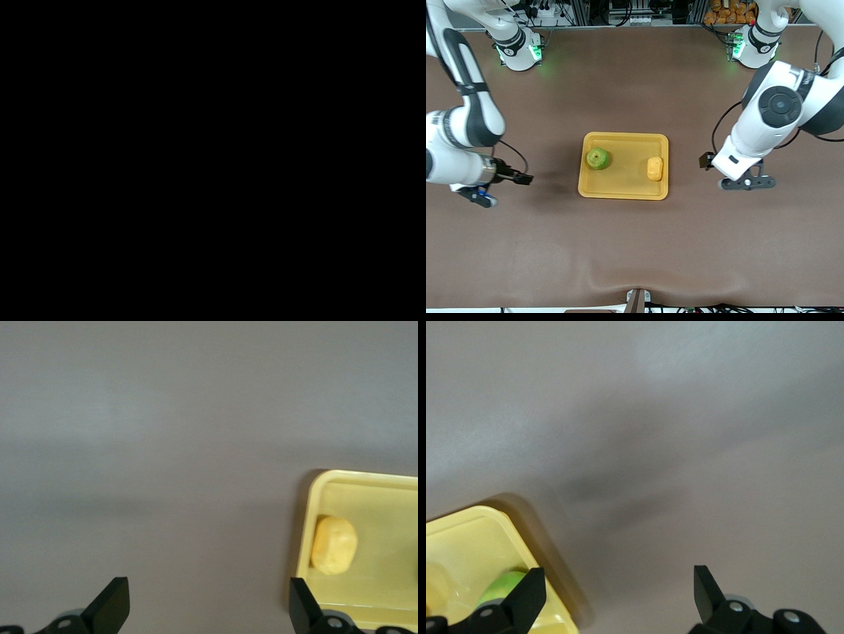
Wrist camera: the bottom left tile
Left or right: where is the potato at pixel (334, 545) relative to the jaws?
Right, no doubt.
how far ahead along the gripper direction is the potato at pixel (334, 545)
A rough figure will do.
Looks like 0.24 meters.
